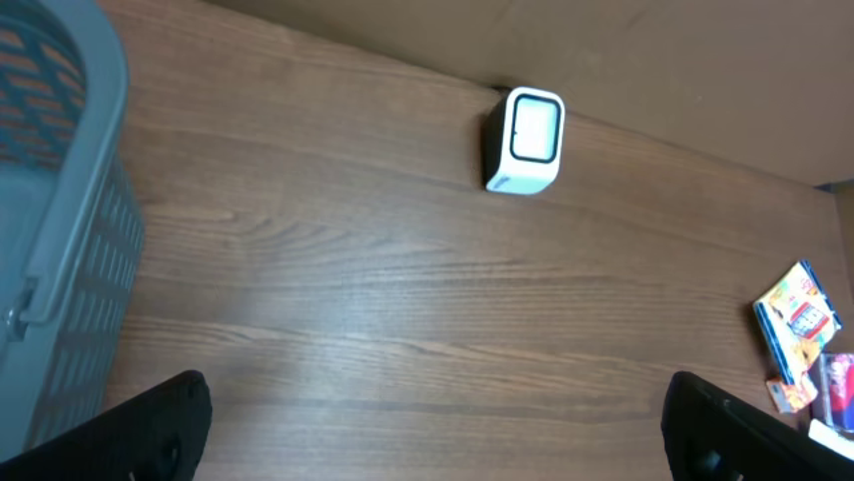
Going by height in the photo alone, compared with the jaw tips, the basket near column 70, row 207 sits higher.
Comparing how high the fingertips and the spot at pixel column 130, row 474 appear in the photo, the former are higher.
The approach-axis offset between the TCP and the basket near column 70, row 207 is 110 mm.
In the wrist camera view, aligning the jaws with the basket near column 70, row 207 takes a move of 162 mm to the left and 1 mm up.
